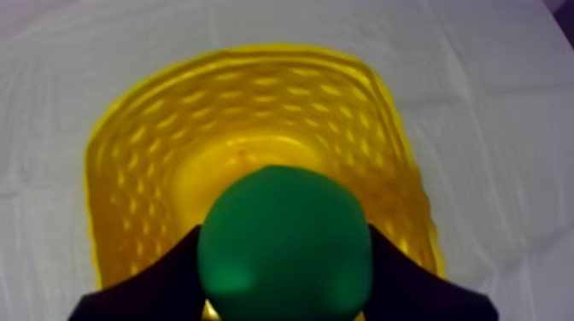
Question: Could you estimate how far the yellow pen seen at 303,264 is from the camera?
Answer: not in the image

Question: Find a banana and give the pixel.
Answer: no banana in view

